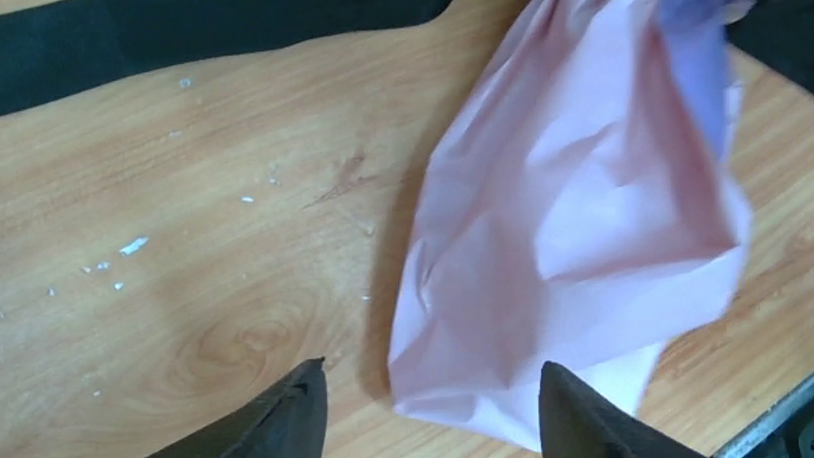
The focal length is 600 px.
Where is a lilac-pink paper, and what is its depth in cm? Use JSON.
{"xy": [579, 241], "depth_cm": 17.7}
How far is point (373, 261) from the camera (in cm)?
22.2
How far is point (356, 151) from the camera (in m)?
0.215
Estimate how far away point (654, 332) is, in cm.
17.4
